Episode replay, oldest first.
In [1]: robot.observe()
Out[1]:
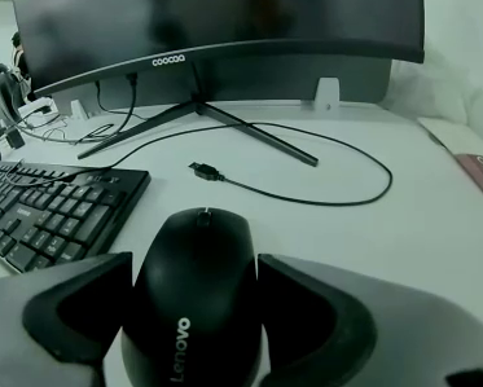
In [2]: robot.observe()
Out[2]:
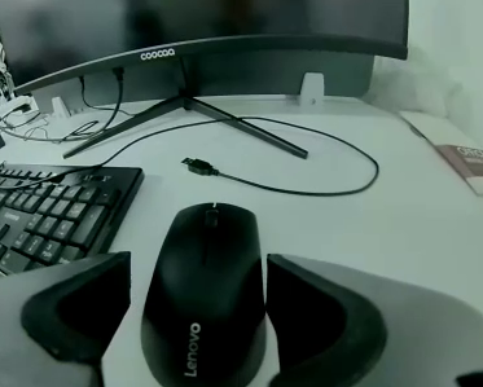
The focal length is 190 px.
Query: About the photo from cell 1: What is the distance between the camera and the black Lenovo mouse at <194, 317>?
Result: around 0.081 m
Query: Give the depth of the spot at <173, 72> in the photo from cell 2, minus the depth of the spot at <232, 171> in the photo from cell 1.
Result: 0.065 m
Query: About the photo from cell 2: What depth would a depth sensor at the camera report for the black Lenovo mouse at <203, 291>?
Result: around 0.090 m
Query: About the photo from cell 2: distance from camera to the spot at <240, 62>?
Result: around 0.281 m
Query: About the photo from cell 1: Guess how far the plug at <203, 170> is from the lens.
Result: around 0.195 m
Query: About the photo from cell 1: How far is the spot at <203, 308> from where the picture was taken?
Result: around 0.084 m
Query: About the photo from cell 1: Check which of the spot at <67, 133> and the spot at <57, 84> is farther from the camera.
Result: the spot at <67, 133>
